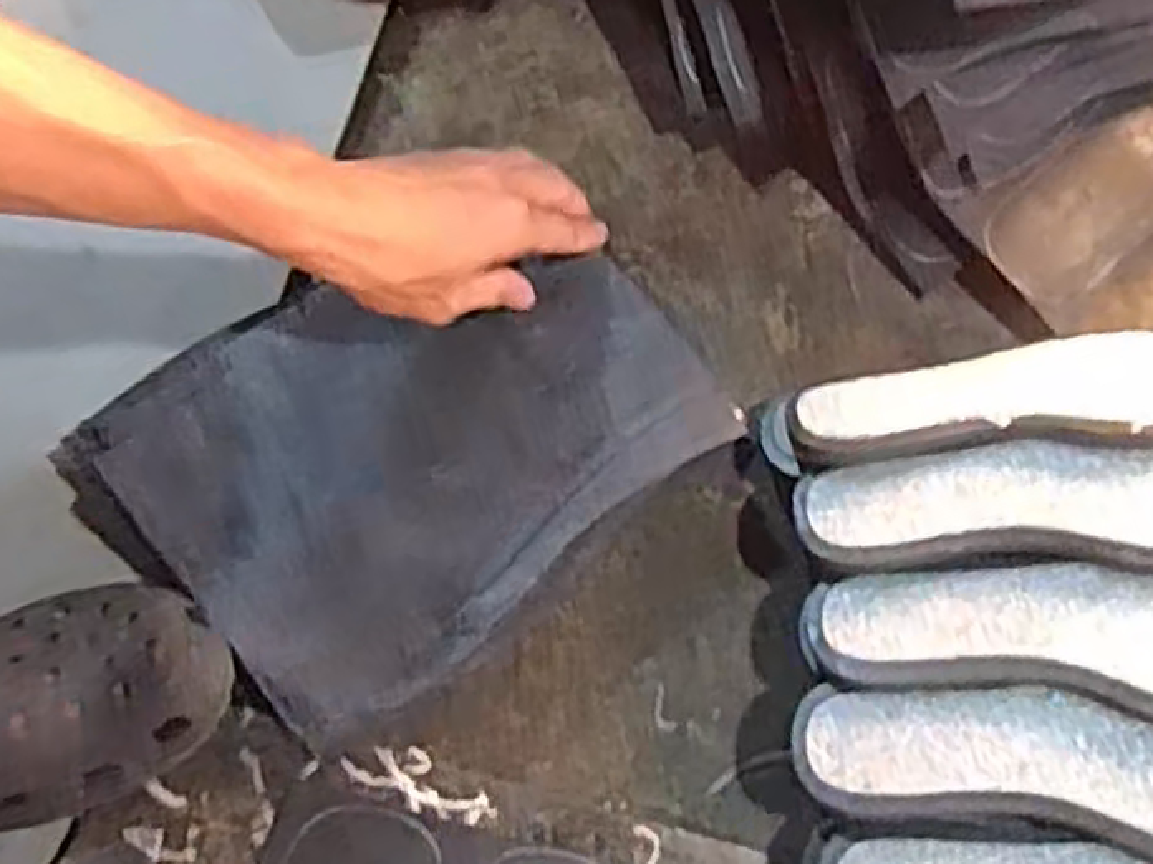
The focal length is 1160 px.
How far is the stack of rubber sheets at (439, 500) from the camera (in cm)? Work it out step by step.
Opposite edges: (206, 619), (615, 263)
Real size: about 27.5 cm
Apparent size = sqrt((615 - 206)^2 + (619 - 263)^2) = 542 px
Depth = focal length * real size / apparent size = 1160 * 27.5 / 542 = 58.9 cm
